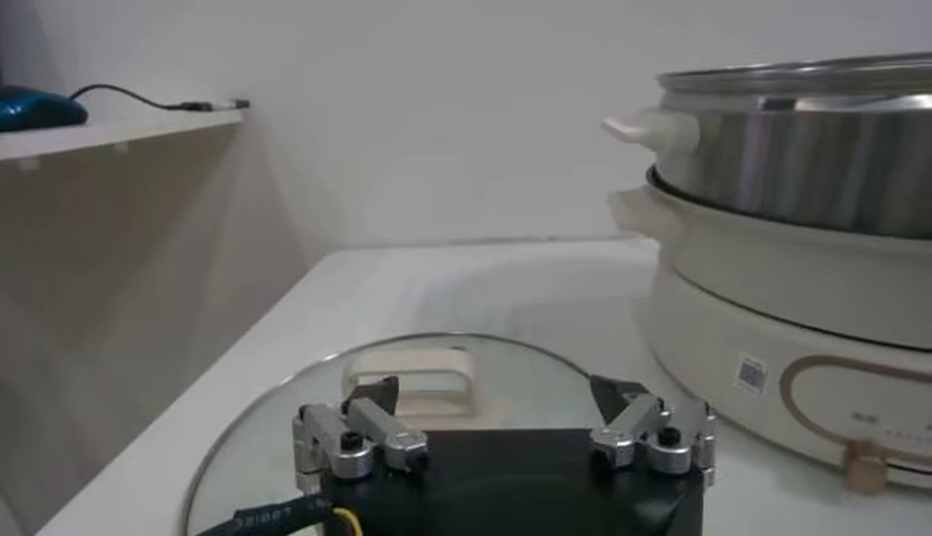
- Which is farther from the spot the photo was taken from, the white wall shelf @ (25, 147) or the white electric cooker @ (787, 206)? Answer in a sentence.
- As for the white wall shelf @ (25, 147) and the white electric cooker @ (787, 206), the farther away is the white wall shelf.
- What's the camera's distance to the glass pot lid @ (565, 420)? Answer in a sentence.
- In camera coordinates, the glass pot lid @ (565, 420) has a depth of 33 cm.
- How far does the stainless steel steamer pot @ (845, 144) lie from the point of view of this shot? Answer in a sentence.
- The stainless steel steamer pot @ (845, 144) sits 22 cm from the camera.
